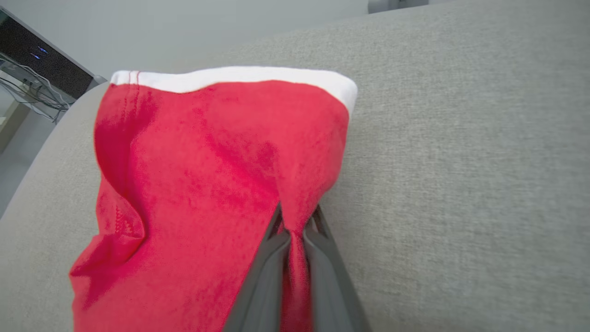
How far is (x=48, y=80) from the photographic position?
1.080 metres

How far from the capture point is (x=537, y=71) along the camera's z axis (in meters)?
0.135

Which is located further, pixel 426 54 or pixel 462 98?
pixel 426 54

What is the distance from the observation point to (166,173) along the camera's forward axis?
0.171 meters

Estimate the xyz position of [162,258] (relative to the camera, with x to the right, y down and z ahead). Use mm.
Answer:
(-93, 52, 159)

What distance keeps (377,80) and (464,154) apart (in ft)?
0.293

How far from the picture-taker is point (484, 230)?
112 mm

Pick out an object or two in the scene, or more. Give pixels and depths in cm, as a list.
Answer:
- garment (203,180): 16.4 cm

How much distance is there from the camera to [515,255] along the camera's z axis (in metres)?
0.103

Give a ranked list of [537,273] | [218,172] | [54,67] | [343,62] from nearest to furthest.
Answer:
[537,273]
[218,172]
[343,62]
[54,67]

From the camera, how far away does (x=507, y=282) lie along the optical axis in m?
0.100

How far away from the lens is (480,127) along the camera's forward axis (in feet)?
0.439

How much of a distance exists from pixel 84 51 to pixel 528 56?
1.085 metres

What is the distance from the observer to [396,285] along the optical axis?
117 mm

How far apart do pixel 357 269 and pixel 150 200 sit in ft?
0.530

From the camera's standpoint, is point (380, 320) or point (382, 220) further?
point (382, 220)

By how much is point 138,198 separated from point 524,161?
0.844 ft

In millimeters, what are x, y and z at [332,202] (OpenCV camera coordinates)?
(24, 12, 149)
